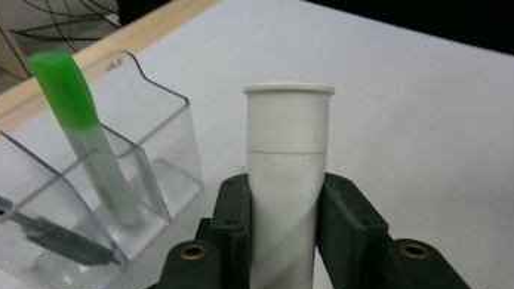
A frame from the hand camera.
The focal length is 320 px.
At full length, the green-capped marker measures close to 109 millimetres.
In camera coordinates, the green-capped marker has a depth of 179 millimetres.
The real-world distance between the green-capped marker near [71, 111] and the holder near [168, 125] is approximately 53 millimetres.
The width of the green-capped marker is 21 millimetres.
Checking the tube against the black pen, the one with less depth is the tube.
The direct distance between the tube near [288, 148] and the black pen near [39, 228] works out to 131 millimetres.
